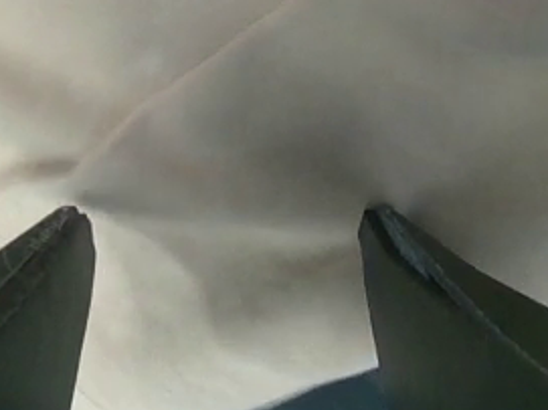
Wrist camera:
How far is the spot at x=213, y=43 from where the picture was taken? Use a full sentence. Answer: The distance from the camera to the spot at x=213, y=43 is 13.3 centimetres.
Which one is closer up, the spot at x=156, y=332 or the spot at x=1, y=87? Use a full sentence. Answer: Of the spot at x=156, y=332 and the spot at x=1, y=87, the lower depth value goes to the spot at x=1, y=87.
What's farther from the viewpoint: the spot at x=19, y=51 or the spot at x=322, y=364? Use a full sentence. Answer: Between the spot at x=19, y=51 and the spot at x=322, y=364, the object deeper in the scene is the spot at x=322, y=364.
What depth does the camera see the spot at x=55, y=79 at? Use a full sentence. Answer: Seen from the camera, the spot at x=55, y=79 lies at a depth of 14.4 centimetres.
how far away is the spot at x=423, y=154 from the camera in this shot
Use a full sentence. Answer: From the lens, the spot at x=423, y=154 is about 13.5 centimetres away.
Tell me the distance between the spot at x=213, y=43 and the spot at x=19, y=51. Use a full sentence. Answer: Taking depth into account, the spot at x=213, y=43 and the spot at x=19, y=51 are 3.7 centimetres apart.
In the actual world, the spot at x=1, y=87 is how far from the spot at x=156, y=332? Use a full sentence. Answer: The actual distance between the spot at x=1, y=87 and the spot at x=156, y=332 is close to 6.5 centimetres.
